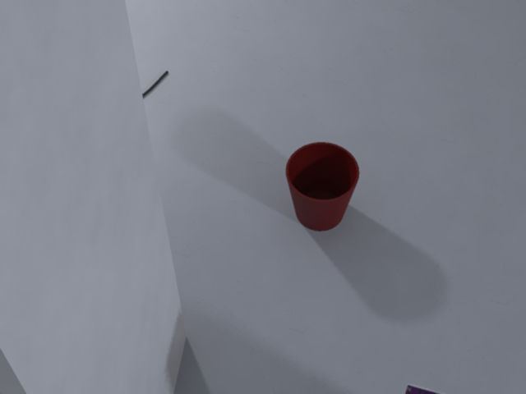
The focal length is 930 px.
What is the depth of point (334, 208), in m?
1.150
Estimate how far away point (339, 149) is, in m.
1.174
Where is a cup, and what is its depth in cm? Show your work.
Pixel: (321, 181)
Opposite edges: (301, 223), (334, 144)
Span in the image = √((334 - 301)² + (223 - 144)²) = 86 px
Physical span ≈ 11.2 cm
Depth = focal length × physical span / span in the image = 930 × 11.2 / 86 = 121.1 cm
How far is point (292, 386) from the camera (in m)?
1.088
